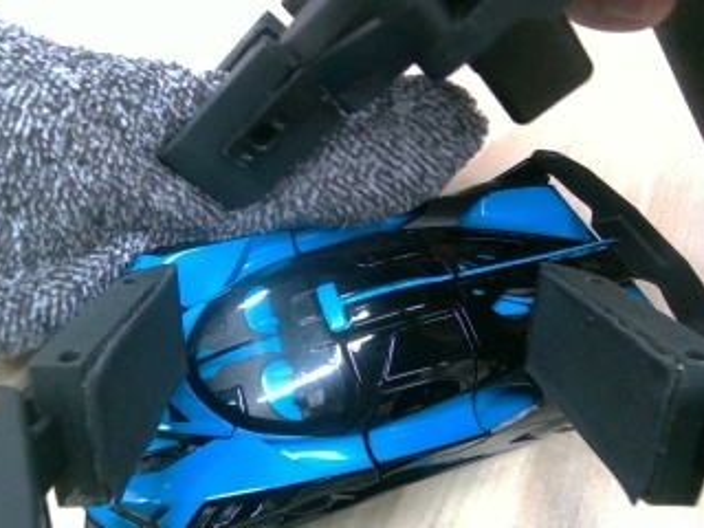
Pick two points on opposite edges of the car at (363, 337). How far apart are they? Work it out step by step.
Real size ≈ 5.6 cm
Opposite edges: (336, 229), (401, 483)
Size in the image = √((401 − 336)² + (483 − 229)²) = 262 px
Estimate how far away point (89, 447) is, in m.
0.06
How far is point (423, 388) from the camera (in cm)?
8.8
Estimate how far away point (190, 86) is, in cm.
10.6
